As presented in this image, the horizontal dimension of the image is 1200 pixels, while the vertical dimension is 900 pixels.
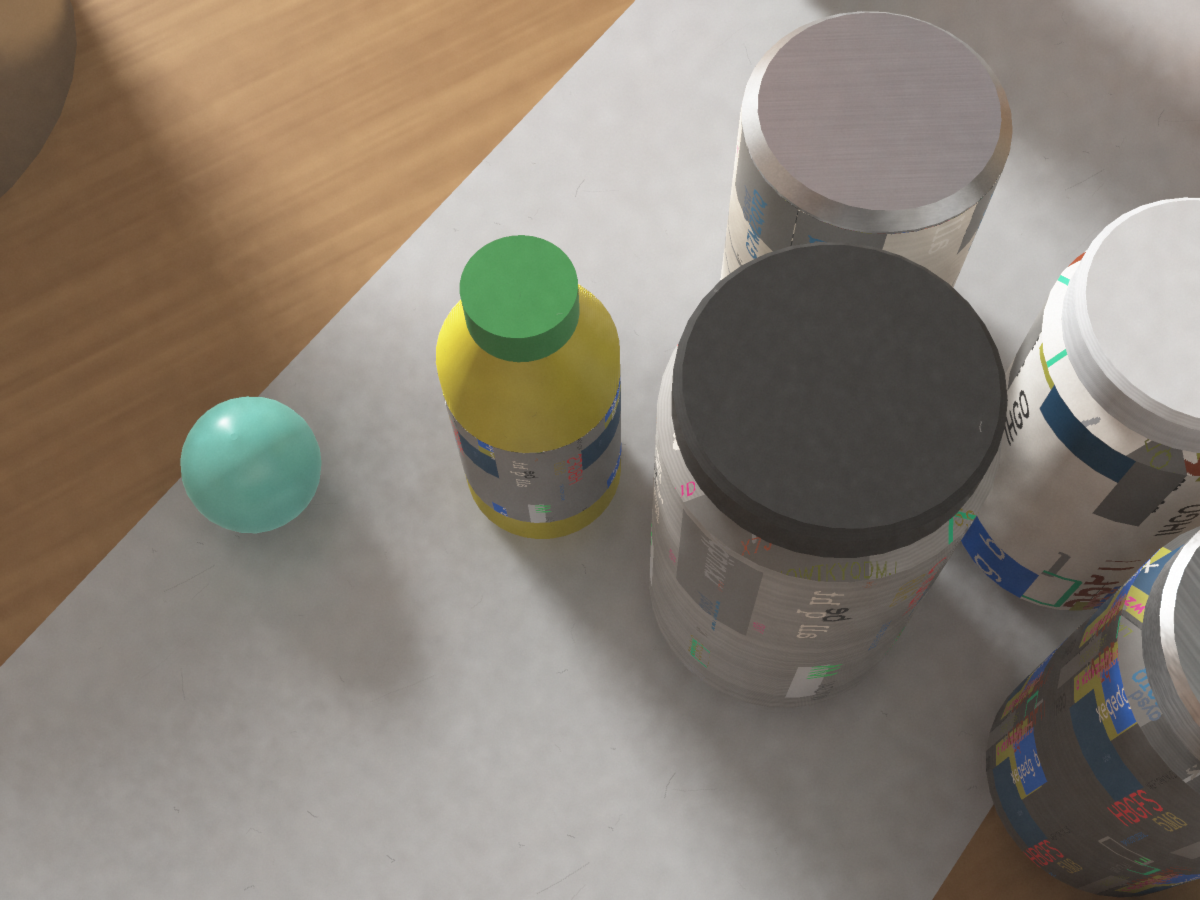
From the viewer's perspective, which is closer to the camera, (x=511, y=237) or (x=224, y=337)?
(x=511, y=237)

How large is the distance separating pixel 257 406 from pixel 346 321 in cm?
6.6

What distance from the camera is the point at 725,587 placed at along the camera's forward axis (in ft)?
1.101

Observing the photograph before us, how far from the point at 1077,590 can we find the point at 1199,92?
0.217 meters

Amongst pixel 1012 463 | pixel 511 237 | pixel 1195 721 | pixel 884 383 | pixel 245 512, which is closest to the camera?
pixel 1195 721

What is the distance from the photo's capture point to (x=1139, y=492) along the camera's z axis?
344 mm

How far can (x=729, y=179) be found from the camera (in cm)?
50.1

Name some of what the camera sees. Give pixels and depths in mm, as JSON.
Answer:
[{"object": "jar", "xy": [816, 466], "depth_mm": 298}, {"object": "can", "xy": [868, 142], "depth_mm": 374}]

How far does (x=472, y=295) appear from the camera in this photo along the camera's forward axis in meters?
0.350

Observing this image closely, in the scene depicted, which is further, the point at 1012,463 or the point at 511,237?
the point at 1012,463

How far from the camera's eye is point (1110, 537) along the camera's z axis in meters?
0.372

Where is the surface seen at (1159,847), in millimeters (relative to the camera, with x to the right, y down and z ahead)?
(132, 94, 327)

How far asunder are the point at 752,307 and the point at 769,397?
2.3 centimetres

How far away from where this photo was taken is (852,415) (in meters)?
0.302

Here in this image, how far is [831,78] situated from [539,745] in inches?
8.33

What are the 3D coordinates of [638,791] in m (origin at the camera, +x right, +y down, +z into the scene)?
(0.011, 0.102, 0.414)

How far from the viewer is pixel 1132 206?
49.3 centimetres

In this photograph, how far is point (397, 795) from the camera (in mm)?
415
